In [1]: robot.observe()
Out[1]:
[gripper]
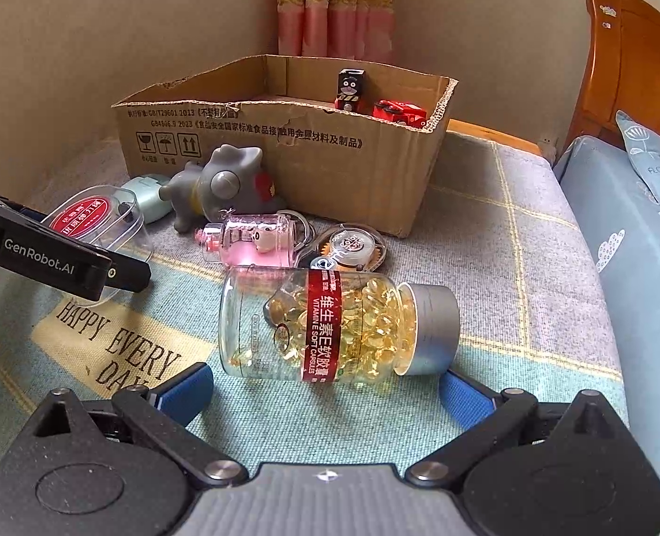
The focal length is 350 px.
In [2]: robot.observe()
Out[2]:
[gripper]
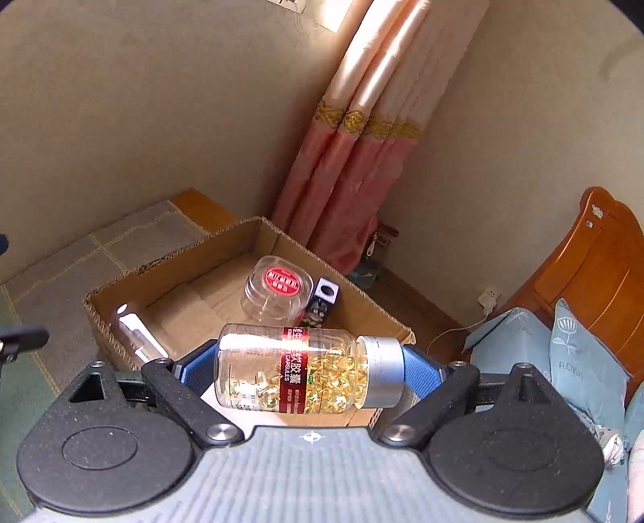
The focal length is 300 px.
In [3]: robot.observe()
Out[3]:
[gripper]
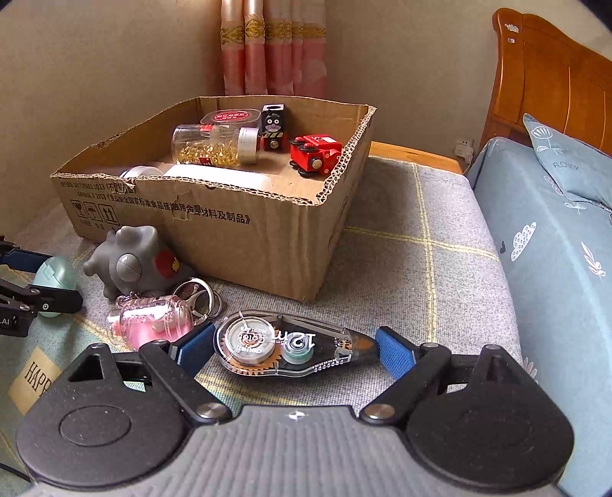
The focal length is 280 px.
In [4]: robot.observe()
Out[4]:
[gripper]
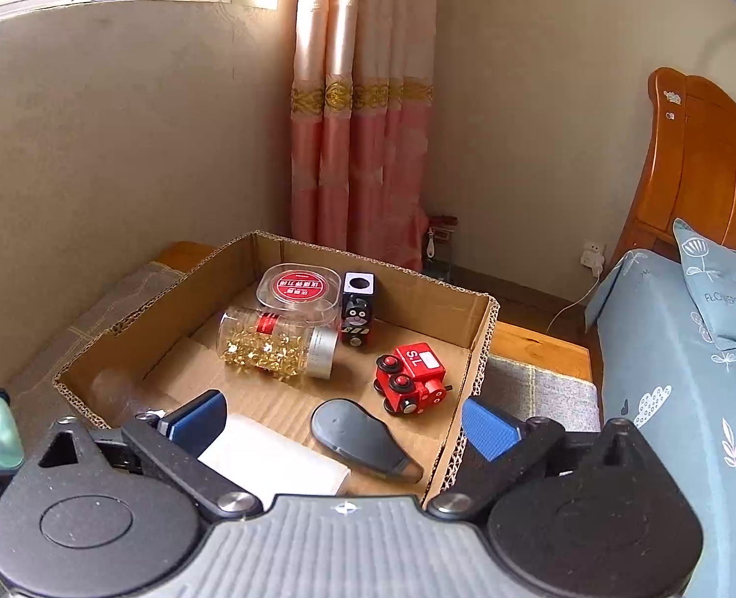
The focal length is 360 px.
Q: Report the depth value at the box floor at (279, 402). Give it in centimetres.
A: That's 26.5 centimetres.
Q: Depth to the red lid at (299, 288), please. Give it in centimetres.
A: The depth is 31.9 centimetres.
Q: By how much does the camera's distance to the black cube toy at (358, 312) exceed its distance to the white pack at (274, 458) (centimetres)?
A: 11.6 centimetres farther.
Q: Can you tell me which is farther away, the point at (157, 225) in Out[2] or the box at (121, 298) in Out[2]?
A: The point at (157, 225) in Out[2] lies farther out.
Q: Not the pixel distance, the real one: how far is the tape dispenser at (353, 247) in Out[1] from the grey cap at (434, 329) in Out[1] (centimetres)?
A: That's roughly 8.7 centimetres.
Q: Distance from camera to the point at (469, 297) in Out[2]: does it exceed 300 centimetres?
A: Nope.
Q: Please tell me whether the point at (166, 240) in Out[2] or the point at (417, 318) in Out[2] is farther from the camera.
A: The point at (417, 318) in Out[2] is further away.
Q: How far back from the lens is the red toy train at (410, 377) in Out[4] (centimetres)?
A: Roughly 26.3 centimetres.
